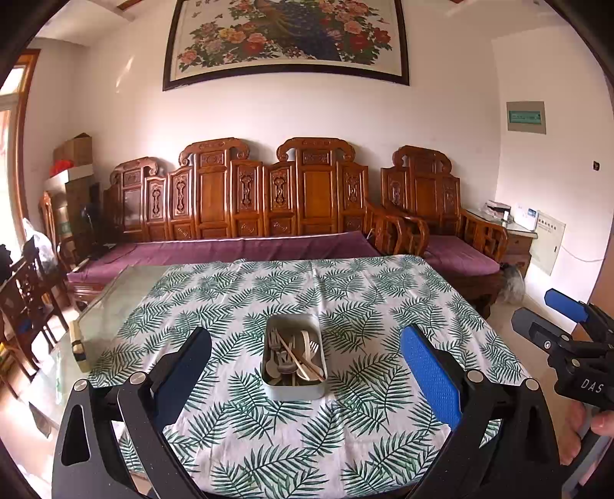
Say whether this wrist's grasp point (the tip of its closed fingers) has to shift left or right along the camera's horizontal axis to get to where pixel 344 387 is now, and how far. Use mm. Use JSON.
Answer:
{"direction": "right", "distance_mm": 77}

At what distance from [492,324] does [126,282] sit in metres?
2.082

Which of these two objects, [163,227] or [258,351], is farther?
[163,227]

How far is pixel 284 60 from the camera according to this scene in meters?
1.172

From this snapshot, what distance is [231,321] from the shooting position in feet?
1.986

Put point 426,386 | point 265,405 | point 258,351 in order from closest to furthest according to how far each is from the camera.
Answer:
1. point 426,386
2. point 265,405
3. point 258,351

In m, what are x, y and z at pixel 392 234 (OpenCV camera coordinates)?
(0.446, -0.141, 1.168)

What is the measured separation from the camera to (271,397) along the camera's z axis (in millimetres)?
389

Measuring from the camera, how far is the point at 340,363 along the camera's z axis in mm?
483

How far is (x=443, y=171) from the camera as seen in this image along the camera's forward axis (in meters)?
1.504

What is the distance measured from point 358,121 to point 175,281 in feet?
4.871

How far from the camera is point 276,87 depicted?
4.179 ft

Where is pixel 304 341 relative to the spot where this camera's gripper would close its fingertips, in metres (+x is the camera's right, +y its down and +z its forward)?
(-0.005, 0.154, 0.408)

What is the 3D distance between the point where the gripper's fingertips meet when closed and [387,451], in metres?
0.353

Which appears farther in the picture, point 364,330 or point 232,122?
point 232,122

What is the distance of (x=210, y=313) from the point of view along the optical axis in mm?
630

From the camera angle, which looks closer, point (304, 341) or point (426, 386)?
point (426, 386)

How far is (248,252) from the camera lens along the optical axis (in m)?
1.300

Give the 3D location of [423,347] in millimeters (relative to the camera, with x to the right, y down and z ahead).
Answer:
(53, 39, 93)

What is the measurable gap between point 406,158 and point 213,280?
59.08 inches

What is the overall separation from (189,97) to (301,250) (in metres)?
1.373

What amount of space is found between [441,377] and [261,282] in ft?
2.453

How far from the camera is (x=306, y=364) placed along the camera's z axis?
1.513 feet

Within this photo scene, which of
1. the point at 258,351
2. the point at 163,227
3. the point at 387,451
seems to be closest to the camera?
the point at 387,451

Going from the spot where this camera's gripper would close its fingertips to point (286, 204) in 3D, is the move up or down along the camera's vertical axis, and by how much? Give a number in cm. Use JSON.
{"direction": "up", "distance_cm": 40.5}

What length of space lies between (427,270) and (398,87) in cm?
138.1

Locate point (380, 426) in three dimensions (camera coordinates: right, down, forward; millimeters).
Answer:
(134, 297, 335)
